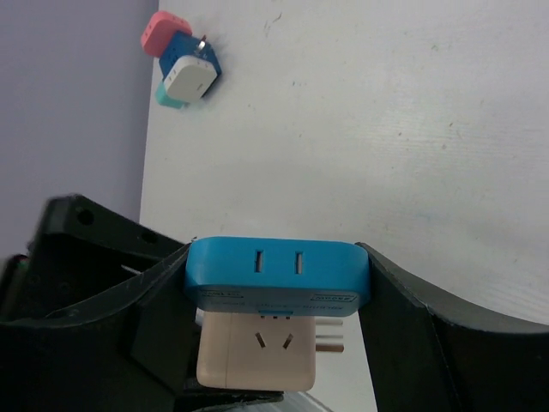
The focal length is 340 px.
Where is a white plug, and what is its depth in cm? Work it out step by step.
Location: (191, 75)
Endpoints: (172, 67), (206, 90)
Apparent span = √((206 − 172)² + (90 − 67)²) = 41 px
Physical span ≈ 5.7 cm
Distance from the camera = focal length × physical span / apparent span = 340 × 5.7 / 41 = 47.3 cm
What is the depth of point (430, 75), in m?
0.29
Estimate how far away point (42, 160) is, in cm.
56.5
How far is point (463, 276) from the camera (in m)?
0.28
